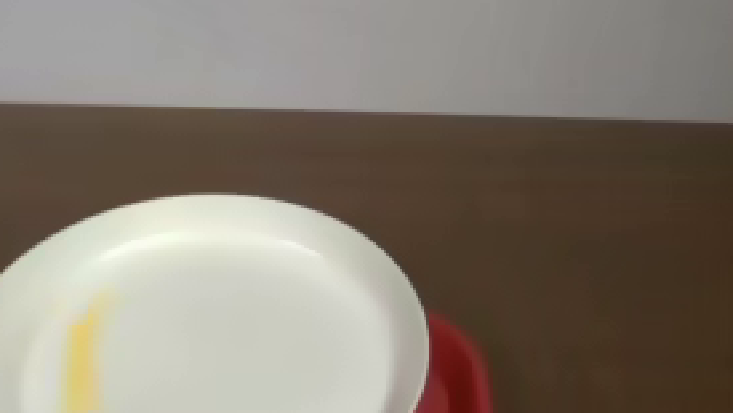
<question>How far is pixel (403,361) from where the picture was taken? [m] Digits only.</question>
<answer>0.343</answer>
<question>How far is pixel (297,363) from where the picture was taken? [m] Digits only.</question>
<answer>0.356</answer>
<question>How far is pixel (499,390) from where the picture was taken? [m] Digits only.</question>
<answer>0.368</answer>
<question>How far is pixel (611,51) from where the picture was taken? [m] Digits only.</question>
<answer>0.609</answer>
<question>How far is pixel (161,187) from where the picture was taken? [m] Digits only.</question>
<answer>0.513</answer>
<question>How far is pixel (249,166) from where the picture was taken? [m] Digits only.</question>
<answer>0.542</answer>
